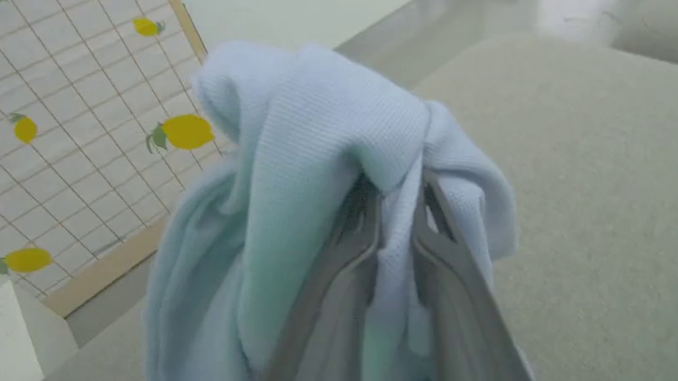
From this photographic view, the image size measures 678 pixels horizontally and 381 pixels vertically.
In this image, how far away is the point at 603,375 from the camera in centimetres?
26.1

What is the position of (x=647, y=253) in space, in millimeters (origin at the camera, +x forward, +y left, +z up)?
(313, -251, -52)

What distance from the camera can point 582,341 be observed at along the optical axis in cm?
27.7

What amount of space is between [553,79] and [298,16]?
716 mm

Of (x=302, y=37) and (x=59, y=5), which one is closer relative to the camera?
(x=59, y=5)

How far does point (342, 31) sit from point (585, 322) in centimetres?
102.3

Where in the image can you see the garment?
(312, 117)

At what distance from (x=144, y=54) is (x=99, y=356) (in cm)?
51.7

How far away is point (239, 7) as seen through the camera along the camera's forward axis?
0.919 metres

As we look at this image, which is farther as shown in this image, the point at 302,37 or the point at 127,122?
the point at 302,37

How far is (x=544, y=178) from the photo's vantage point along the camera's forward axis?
389 mm

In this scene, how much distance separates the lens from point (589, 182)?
37.5 cm

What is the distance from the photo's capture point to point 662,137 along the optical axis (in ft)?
1.313

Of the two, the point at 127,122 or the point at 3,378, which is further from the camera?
the point at 127,122

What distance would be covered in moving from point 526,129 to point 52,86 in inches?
27.01

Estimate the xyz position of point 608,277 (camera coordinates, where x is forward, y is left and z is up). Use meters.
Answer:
(0.304, -0.210, -0.068)

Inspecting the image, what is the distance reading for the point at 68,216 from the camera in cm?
75.6

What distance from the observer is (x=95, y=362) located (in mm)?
349
